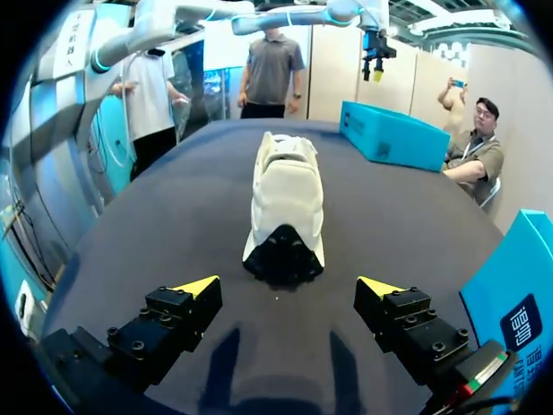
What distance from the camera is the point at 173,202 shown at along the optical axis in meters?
0.32

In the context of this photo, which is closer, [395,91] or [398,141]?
[398,141]

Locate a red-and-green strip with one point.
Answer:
(484, 373)

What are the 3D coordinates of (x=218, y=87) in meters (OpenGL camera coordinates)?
(-0.717, 1.431, -1.854)

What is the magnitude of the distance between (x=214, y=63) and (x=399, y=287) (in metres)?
2.17

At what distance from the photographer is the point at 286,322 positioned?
0.15 metres

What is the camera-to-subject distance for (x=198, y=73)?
1.74 metres

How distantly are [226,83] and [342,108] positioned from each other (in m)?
1.80

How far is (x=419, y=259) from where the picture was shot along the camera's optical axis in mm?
200

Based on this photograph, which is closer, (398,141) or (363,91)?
(398,141)

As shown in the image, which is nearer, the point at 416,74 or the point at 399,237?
the point at 399,237

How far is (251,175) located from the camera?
0.39 m

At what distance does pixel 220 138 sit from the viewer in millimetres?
641

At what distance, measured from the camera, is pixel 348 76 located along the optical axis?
166.9 centimetres

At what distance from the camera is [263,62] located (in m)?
1.06

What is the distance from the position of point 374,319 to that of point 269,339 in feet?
0.37

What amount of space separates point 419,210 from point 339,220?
0.603ft

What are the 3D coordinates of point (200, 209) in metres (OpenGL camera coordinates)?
(-0.127, -0.003, -0.297)
